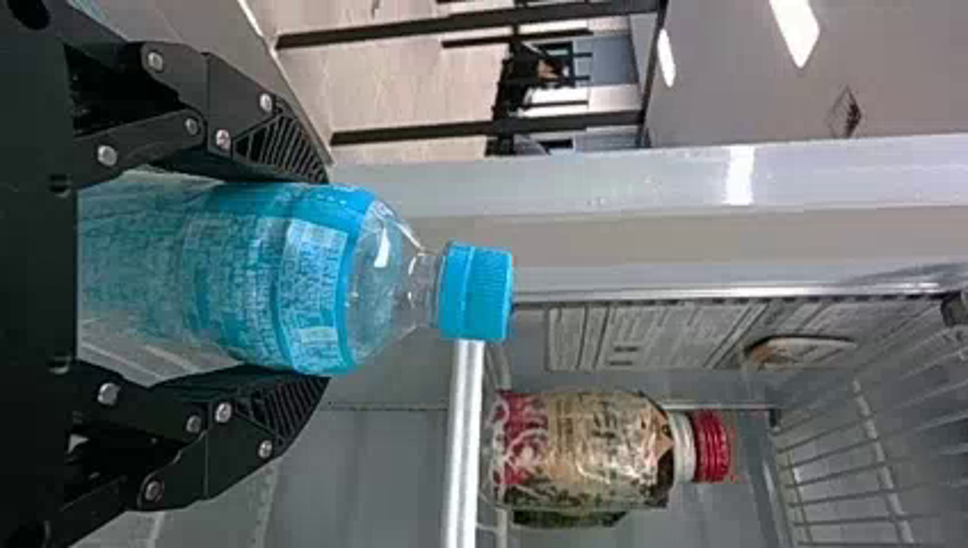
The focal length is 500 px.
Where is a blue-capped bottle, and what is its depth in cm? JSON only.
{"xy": [277, 275], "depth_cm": 14.0}
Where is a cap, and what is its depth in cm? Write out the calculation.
Location: (476, 291)
Opposite edges: (471, 339), (480, 248)
Apparent size = √((480 − 471)² + (339 − 248)²) = 91 px
Actual size ≈ 3.0 cm
Depth = focal length × actual size ÷ apparent size = 500 × 3.0 ÷ 91 = 16.5 cm
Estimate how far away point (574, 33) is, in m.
4.608
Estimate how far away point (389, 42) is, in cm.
179.0
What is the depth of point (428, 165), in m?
0.269
